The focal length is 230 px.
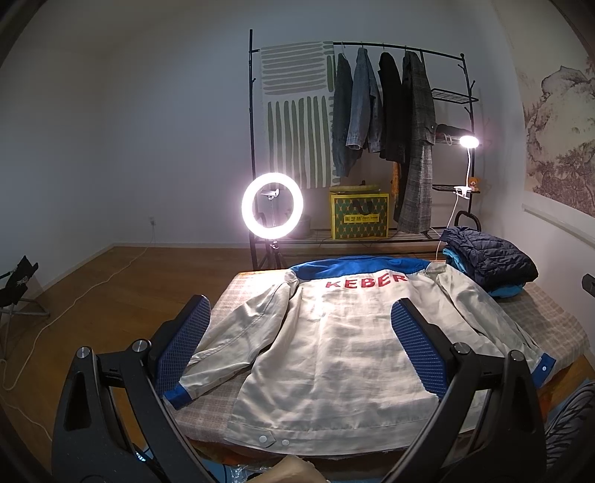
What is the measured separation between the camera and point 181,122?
1.710 metres

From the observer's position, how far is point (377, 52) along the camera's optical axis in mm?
1077

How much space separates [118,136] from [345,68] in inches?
96.04

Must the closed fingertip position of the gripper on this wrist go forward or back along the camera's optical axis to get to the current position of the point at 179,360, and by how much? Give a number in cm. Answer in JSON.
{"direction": "back", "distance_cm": 5.2}

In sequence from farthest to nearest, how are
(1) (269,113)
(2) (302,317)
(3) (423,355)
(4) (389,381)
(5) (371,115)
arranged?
1. (1) (269,113)
2. (5) (371,115)
3. (2) (302,317)
4. (4) (389,381)
5. (3) (423,355)

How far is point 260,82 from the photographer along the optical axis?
1222 mm

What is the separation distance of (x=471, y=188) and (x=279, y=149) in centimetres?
124.2

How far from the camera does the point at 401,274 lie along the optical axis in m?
0.766

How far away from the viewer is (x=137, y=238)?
7.221 feet

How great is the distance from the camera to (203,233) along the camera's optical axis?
81.30 inches

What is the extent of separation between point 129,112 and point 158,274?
1788mm

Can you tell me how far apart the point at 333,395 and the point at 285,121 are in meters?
1.369

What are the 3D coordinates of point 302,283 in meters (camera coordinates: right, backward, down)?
(0.009, -0.788, 0.161)

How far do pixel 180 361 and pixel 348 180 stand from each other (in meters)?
1.521

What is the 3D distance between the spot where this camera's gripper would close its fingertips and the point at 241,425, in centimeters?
37.8

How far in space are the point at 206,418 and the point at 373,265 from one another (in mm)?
737

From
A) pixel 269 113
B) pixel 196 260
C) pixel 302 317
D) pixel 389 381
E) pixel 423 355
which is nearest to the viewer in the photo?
pixel 423 355

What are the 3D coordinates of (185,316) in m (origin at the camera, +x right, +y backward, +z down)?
(-0.053, -0.093, 0.037)

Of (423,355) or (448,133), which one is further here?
(448,133)

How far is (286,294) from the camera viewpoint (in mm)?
670

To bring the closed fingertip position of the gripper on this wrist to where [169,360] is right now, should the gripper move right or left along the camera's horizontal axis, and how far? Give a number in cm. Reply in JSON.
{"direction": "left", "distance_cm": 5.2}

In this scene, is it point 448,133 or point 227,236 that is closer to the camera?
point 448,133

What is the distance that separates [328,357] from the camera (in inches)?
18.31

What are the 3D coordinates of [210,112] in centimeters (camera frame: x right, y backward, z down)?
(-75.6, -165.0, -106.4)

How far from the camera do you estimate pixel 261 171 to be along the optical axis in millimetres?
1415

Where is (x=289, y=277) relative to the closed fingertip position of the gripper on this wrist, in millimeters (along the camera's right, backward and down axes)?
(-34, -645, 103)

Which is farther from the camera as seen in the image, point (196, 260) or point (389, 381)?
point (196, 260)
